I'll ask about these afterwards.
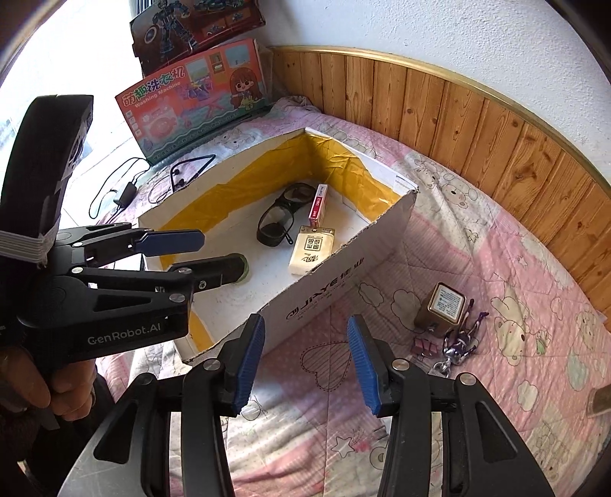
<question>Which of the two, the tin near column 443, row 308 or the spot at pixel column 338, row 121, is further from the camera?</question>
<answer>spot at pixel column 338, row 121</answer>
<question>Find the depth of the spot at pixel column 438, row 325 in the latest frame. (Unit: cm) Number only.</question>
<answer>24.5</answer>
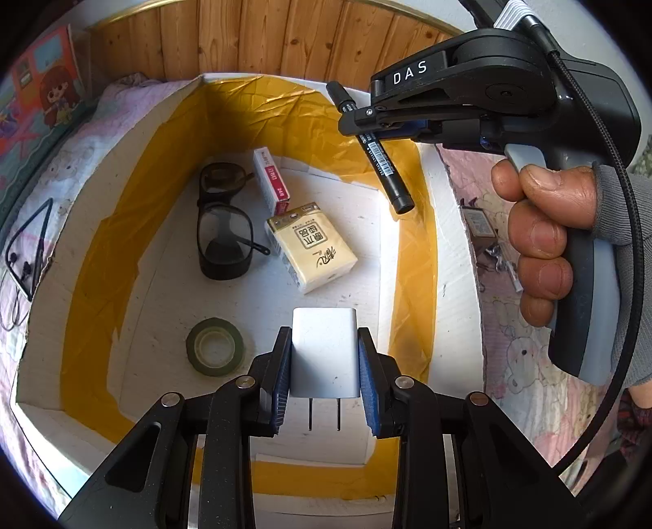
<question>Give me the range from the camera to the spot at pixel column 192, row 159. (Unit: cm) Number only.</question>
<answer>22.4</answer>
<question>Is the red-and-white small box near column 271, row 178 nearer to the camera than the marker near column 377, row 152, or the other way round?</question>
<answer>marker</answer>
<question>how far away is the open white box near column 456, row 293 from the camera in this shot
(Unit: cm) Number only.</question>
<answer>12.1</answer>
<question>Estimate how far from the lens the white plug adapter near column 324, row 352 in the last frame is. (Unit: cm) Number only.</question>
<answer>10.4</answer>
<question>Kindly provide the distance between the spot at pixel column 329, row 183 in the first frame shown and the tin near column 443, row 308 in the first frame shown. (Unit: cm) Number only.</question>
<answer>27.1</answer>
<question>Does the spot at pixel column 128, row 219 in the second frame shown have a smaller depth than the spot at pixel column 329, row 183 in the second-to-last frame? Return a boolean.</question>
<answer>true</answer>
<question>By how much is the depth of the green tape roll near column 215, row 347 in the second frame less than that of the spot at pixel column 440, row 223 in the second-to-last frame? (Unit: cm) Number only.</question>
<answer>18.4</answer>
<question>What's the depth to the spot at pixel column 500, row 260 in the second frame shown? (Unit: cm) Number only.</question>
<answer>28.6</answer>
